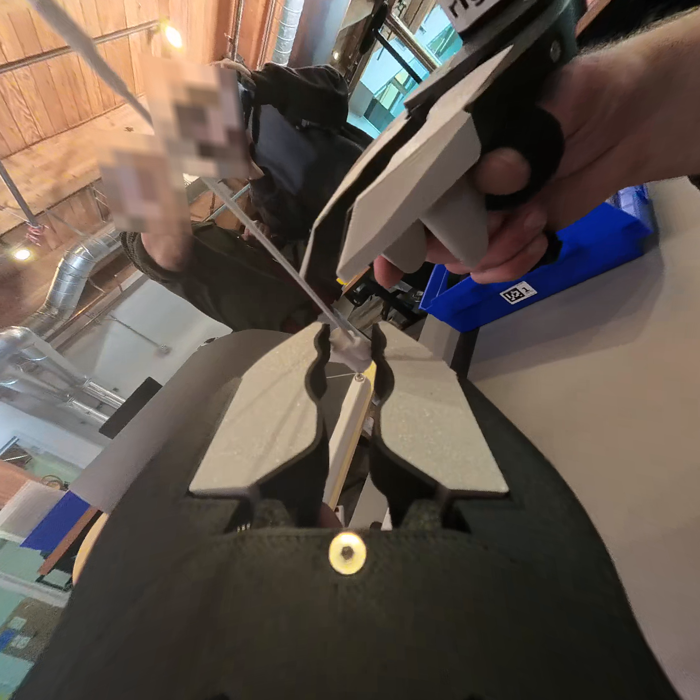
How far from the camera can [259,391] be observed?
0.288ft

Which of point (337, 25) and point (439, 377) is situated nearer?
point (439, 377)

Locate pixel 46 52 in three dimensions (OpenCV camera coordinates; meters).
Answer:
(-2.164, -2.123, 2.097)

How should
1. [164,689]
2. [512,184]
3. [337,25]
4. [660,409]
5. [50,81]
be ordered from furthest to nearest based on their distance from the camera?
[337,25] > [50,81] > [660,409] > [512,184] > [164,689]

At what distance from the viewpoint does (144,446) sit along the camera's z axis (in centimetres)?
38.7

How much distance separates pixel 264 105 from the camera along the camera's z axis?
1.010 metres

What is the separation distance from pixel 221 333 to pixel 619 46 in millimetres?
4827

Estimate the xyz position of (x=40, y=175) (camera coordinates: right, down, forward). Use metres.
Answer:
(-2.505, -1.409, 2.378)

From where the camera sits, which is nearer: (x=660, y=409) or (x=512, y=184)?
(x=512, y=184)

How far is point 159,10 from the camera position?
2.645m

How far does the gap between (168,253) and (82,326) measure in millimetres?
3883

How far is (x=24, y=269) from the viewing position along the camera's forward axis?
3.088m

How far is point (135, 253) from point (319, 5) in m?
4.162

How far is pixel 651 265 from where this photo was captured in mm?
322

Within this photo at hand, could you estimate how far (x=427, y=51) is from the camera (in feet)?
15.984

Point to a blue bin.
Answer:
(551, 269)

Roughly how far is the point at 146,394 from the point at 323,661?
177.6 centimetres

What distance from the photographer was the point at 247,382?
0.091 metres

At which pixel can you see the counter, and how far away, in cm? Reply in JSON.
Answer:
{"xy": [587, 416], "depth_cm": 28.5}
